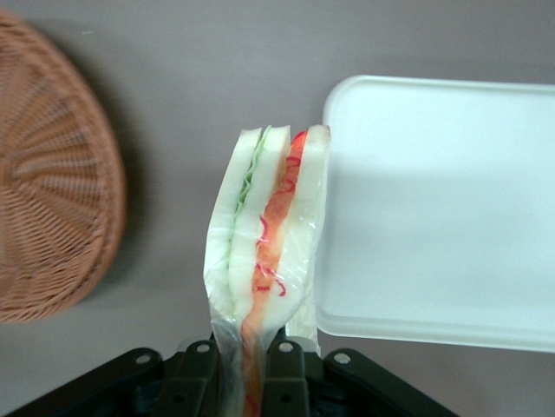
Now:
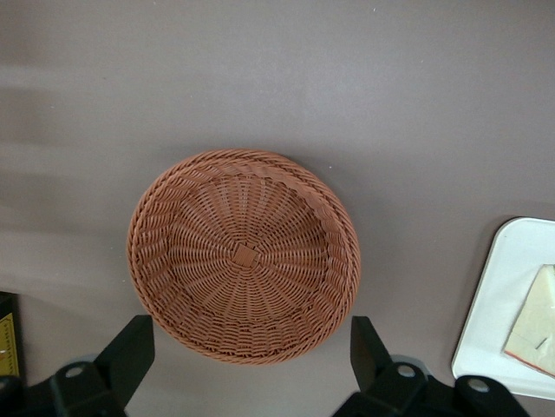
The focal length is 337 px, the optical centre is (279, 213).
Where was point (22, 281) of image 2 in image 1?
out of view
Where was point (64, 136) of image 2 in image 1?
out of view
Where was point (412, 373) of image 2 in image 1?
on the gripper
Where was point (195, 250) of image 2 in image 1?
out of view
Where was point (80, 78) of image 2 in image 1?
out of view
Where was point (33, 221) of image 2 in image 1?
out of view
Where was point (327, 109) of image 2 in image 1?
out of view
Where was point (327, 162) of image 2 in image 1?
[81, 24]
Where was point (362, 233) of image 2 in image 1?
[153, 126]
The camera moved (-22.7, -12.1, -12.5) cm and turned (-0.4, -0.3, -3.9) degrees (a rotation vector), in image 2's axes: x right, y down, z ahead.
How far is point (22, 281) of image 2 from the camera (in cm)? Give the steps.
In image 1: out of view, so can't triangulate
Estimated depth ≈ 51.4 cm
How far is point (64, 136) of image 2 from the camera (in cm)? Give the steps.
In image 1: out of view, so can't triangulate
Estimated depth ≈ 44.4 cm
